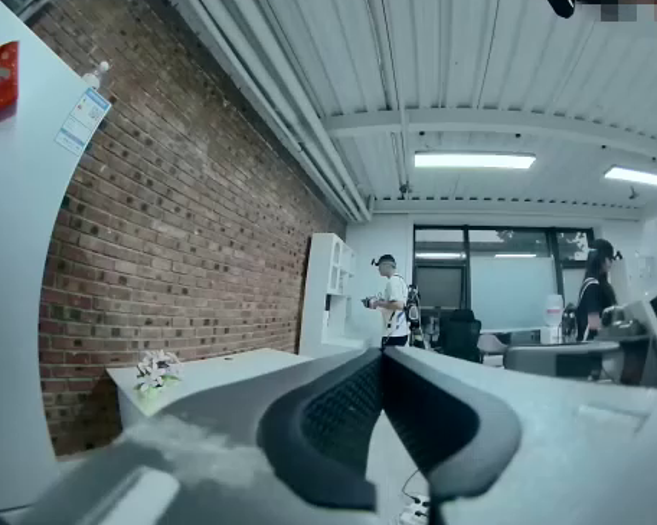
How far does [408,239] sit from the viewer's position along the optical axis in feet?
10.518

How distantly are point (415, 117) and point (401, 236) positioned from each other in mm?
1986

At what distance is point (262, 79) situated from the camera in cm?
114.2

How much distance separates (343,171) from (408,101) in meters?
0.951

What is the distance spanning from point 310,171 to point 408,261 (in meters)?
1.928

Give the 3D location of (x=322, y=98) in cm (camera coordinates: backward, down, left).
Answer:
(-167.0, -148.2, 11.7)

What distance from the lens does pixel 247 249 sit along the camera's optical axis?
5.305 ft

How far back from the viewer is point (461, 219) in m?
3.001

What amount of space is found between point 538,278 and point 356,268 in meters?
3.039

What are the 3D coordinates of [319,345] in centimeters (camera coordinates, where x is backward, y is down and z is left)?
(-214.3, 82.8, 10.7)

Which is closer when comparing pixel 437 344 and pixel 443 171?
pixel 443 171

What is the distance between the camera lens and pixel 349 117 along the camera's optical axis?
1760mm

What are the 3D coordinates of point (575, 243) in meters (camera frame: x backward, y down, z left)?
(-2.265, -0.182, -4.178)

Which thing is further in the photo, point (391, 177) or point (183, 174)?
point (391, 177)

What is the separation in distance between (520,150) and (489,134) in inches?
20.05

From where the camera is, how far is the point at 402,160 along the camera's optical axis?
7.482ft

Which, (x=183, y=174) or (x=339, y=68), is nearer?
(x=183, y=174)

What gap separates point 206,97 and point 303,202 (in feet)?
4.512

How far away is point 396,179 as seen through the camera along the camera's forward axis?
108.45 inches

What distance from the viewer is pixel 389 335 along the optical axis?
205.9 cm

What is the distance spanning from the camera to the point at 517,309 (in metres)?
2.607
